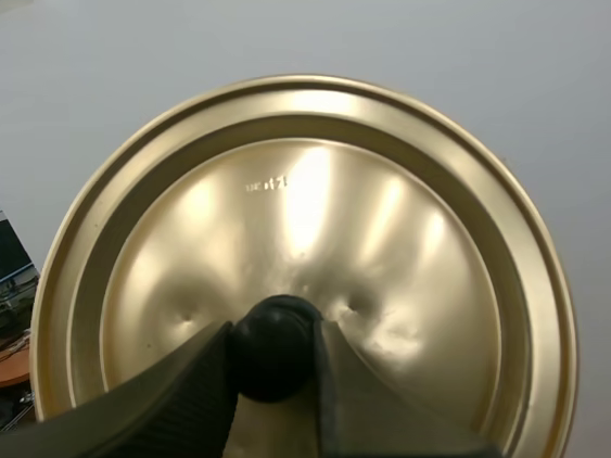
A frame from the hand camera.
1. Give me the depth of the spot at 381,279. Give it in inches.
5.9
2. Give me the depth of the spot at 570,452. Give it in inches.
18.7
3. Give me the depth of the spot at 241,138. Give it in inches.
6.3
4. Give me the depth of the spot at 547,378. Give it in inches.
5.0
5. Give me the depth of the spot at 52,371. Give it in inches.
6.1
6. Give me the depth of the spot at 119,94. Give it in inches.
17.3
